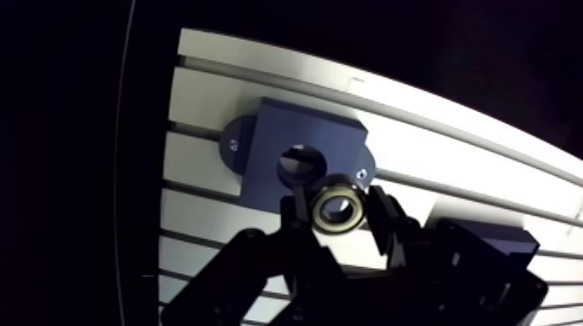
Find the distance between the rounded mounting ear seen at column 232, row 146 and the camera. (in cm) 23.6 centimetres
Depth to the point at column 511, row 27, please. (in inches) 8.2 inches
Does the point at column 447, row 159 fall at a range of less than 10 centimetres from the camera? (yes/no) no
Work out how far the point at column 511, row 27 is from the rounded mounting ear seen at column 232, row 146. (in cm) 25.0 centimetres
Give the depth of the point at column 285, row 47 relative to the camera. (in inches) 8.7 inches
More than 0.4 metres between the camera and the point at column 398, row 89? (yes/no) no
